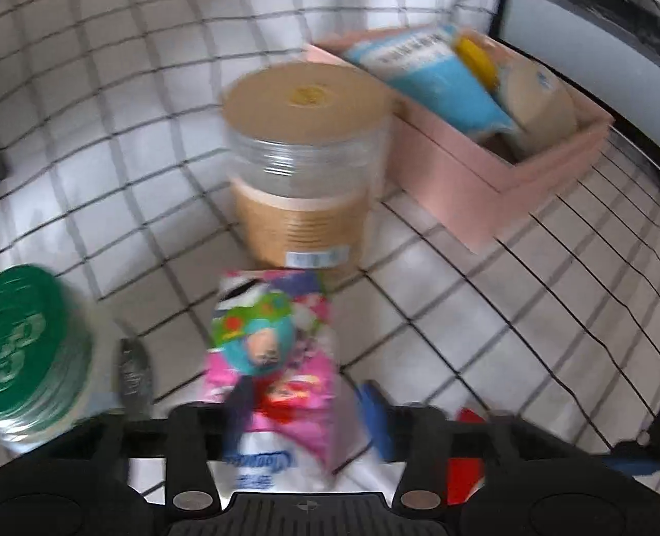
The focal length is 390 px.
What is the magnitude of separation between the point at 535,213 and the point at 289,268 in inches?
7.24

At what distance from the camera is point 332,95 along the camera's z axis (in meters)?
0.150

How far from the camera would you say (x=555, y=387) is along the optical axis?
180mm

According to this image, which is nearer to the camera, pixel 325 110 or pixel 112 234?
pixel 325 110

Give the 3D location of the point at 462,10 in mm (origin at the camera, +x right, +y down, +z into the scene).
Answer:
(161, -308, 362)

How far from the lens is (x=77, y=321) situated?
11.6 centimetres

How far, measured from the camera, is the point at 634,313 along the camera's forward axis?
0.206 meters

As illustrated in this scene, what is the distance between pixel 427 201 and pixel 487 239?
0.148 ft

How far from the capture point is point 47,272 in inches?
4.64

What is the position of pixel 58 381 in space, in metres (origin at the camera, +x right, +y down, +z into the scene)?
(-0.091, 0.037, 0.102)

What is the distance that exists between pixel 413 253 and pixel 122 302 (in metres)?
0.173

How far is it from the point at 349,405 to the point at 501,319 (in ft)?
0.328

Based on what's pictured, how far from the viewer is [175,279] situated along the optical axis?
208 mm

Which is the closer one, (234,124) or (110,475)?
(110,475)

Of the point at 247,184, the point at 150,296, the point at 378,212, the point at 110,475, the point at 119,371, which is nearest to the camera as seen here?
the point at 110,475

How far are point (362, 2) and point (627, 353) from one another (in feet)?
1.268

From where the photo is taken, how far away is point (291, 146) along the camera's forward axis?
0.138 m

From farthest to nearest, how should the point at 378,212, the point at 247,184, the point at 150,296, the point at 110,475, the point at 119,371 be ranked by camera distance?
the point at 378,212
the point at 150,296
the point at 247,184
the point at 119,371
the point at 110,475

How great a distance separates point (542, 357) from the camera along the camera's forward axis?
0.622 ft

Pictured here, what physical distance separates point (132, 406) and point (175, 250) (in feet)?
0.370

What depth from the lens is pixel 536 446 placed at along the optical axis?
77mm

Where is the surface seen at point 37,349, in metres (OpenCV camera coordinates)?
(-0.099, 0.026, 0.101)

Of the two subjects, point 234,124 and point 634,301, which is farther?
point 634,301
